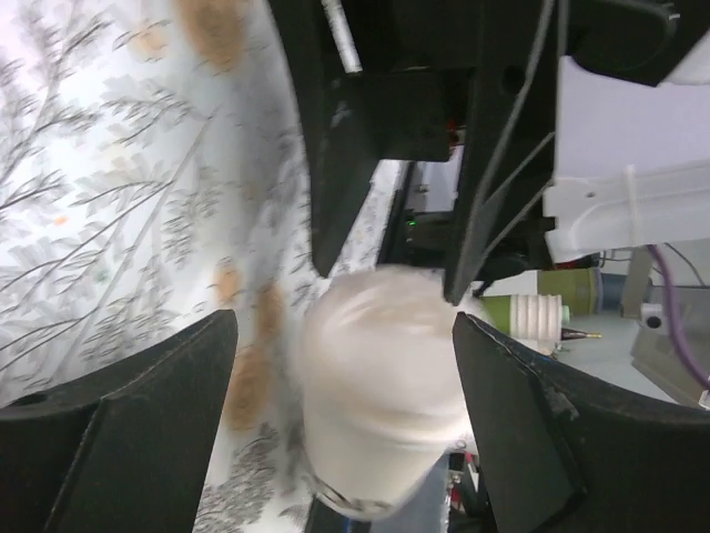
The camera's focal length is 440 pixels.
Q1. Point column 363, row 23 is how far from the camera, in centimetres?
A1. 18.7 cm.

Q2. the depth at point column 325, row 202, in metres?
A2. 0.188 m.

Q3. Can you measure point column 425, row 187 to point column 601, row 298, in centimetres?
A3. 250.9 cm.

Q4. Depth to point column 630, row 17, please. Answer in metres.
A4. 0.193 m.

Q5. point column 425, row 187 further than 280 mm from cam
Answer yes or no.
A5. Yes.

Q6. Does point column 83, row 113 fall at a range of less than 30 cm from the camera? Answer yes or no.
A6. Yes.

